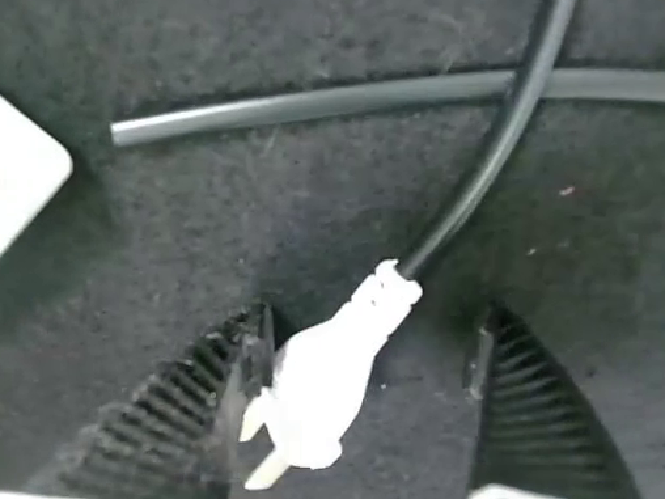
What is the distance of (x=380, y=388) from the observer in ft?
0.417

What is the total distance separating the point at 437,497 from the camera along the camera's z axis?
143mm

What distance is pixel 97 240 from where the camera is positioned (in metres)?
0.109

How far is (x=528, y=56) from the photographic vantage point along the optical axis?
9.3cm

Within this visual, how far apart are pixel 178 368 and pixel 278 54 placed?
5.6 cm

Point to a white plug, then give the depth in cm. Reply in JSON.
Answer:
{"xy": [323, 381], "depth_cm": 11.1}

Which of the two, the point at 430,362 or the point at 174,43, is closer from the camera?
the point at 174,43

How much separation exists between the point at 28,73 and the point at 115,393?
6.8cm

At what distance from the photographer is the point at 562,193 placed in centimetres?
10.5

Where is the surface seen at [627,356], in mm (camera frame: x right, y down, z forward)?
(59, 22, 123)

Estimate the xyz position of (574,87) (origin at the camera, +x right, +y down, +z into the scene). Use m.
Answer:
(0.038, -0.026, 0.095)

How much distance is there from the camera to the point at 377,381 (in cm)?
12.6

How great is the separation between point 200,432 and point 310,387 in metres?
0.025

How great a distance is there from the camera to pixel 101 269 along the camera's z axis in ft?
0.369

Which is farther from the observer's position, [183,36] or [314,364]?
[314,364]

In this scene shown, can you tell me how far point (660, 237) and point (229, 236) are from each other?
7.8 cm

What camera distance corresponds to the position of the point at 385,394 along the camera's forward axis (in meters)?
0.128

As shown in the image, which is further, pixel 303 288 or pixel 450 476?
pixel 450 476
